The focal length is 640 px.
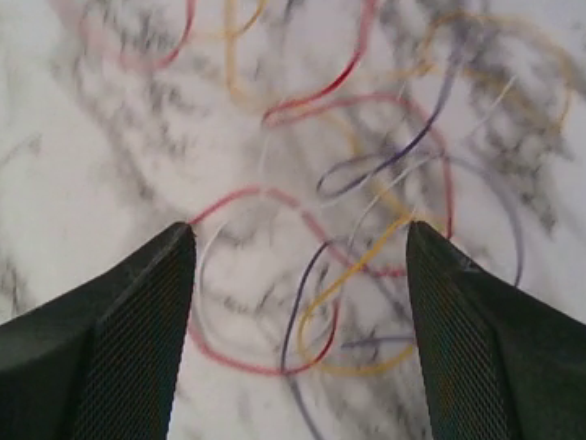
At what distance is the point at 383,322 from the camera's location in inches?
12.82

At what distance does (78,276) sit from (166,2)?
0.172 metres

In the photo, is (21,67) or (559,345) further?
(21,67)

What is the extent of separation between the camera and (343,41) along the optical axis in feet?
1.263

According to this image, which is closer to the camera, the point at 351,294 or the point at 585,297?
the point at 351,294

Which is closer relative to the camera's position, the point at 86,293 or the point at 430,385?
the point at 86,293

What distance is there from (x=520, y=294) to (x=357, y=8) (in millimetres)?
329

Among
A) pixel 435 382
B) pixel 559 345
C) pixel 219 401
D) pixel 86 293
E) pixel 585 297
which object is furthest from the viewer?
pixel 585 297

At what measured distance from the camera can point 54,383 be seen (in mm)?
72

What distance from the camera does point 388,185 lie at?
0.354 m

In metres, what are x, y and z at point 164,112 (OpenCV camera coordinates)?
(-0.070, -0.059, 0.347)

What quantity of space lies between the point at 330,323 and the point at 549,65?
23.1 cm

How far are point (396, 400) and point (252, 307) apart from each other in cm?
8.2

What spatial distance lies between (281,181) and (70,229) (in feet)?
0.359

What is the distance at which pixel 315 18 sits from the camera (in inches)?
15.27

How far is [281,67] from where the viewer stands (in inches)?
14.60

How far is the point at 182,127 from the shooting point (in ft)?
1.133

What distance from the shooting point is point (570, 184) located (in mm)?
376

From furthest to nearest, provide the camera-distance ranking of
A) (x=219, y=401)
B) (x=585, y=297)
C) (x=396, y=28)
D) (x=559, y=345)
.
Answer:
1. (x=396, y=28)
2. (x=585, y=297)
3. (x=219, y=401)
4. (x=559, y=345)

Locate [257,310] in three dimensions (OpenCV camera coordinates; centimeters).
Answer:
(-1.7, 4.4, 31.7)

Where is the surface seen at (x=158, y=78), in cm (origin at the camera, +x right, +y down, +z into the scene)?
(-7.5, -7.9, 35.4)

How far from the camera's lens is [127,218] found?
322 millimetres

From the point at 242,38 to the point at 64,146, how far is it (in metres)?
0.121
